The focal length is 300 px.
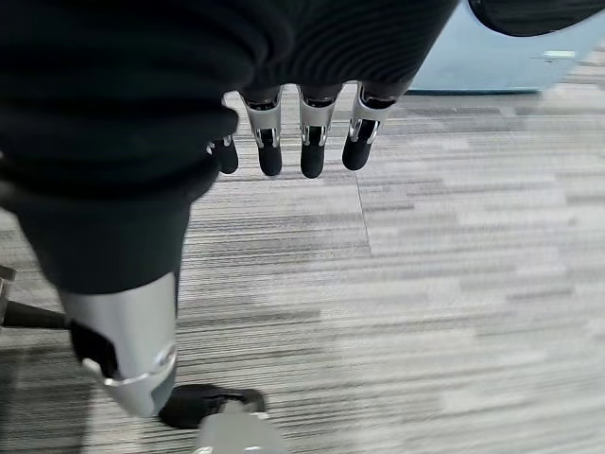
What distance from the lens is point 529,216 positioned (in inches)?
27.76

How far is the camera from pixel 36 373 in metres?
0.544

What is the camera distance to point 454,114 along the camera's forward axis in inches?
31.21

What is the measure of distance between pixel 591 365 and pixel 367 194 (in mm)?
574

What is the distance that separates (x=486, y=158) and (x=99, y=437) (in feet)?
3.341

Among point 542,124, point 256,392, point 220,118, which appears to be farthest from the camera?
point 542,124

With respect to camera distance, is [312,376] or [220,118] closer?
[220,118]

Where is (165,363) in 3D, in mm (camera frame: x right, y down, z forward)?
(-36, 37, 91)

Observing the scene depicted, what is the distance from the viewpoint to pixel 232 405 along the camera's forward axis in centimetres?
47.8

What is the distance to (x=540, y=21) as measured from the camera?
0.638 m

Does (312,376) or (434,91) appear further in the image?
(434,91)

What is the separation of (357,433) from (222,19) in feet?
2.114

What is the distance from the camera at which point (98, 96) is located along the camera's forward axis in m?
0.046

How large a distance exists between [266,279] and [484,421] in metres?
0.495

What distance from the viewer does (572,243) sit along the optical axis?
0.686m

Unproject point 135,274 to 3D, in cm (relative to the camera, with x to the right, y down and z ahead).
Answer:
(-3.4, 0.7, 6.7)

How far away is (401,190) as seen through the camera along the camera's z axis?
28.03 inches
